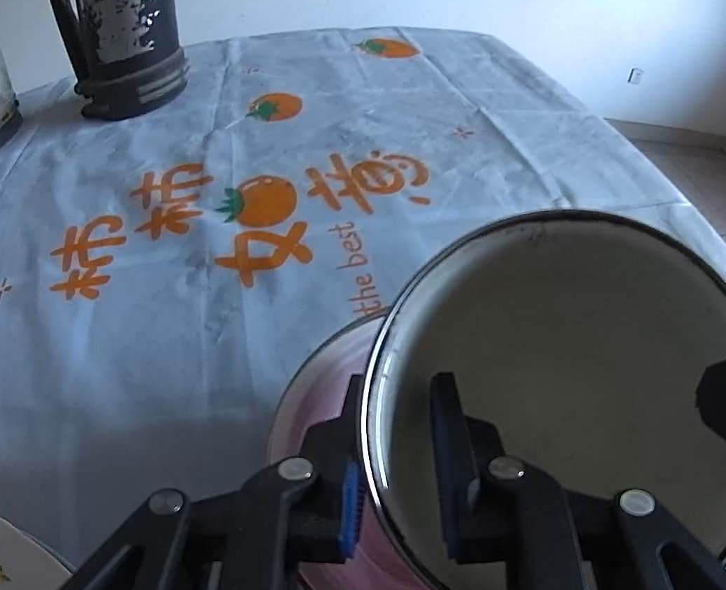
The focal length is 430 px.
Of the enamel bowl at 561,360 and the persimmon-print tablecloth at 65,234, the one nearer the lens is the enamel bowl.
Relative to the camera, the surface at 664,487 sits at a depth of 8.9 cm.
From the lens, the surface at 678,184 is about 187.0 cm away.
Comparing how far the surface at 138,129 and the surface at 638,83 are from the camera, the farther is the surface at 638,83.
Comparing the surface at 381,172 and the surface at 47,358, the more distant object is the surface at 381,172.
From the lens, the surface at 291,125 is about 35.6 cm away.
